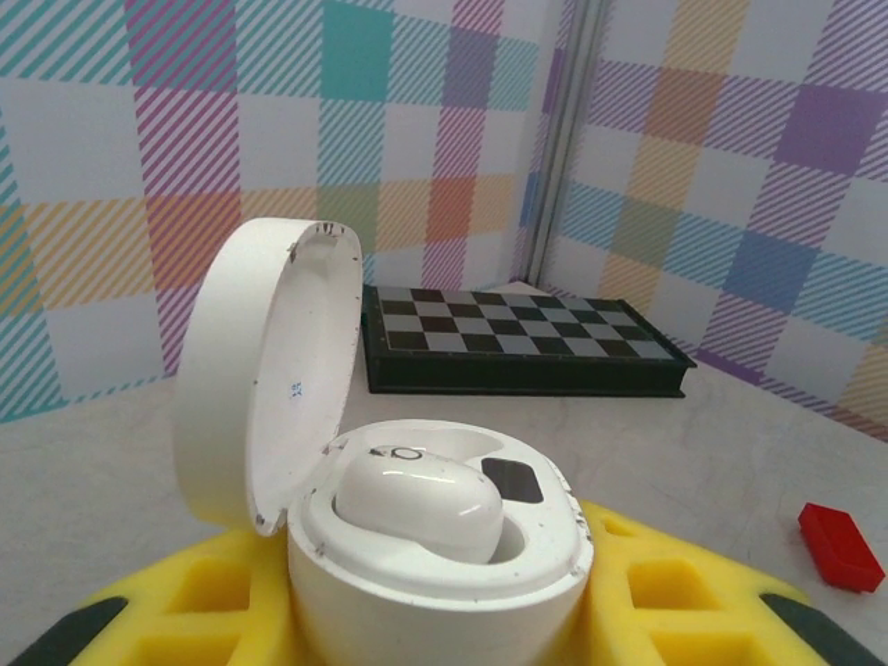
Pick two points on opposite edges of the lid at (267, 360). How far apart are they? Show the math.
Actual size ≈ 3.7 cm
Edges: (234, 526), (295, 221)
Size in pixels = sqrt((295 - 234)^2 + (526 - 221)^2) = 311 px
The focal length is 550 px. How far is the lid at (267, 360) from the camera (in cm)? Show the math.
Distance = focal length * actual size / size in pixels = 550 * 3.7 / 311 = 6.5 cm
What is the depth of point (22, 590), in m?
0.310
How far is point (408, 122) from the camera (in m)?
0.640
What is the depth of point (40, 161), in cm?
40.3
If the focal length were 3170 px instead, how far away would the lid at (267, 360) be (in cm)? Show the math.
Distance = focal length * actual size / size in pixels = 3170 * 3.7 / 311 = 37.7 cm
